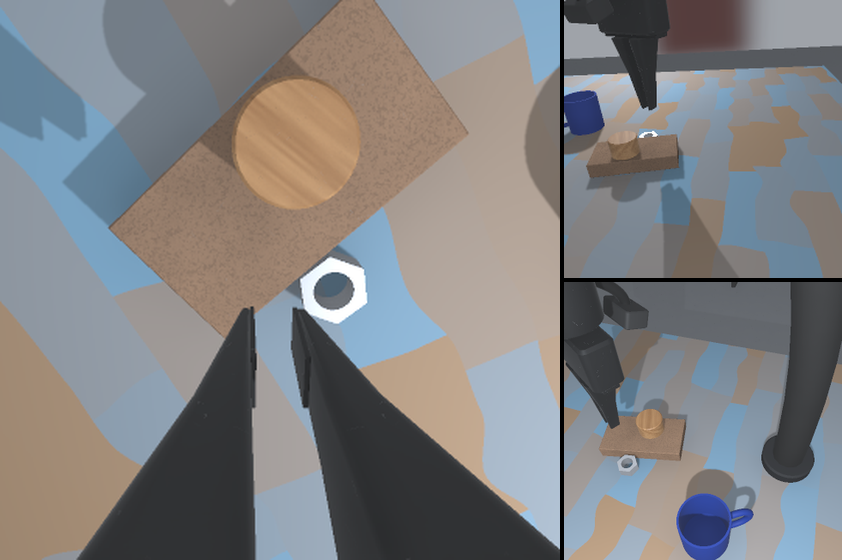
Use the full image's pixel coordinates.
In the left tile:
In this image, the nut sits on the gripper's right.
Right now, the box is 64 mm from the gripper tips.
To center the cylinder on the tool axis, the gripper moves 10 mm to the right and 62 mm up.
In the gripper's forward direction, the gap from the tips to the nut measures 80 mm.
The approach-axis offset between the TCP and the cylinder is 29 mm.
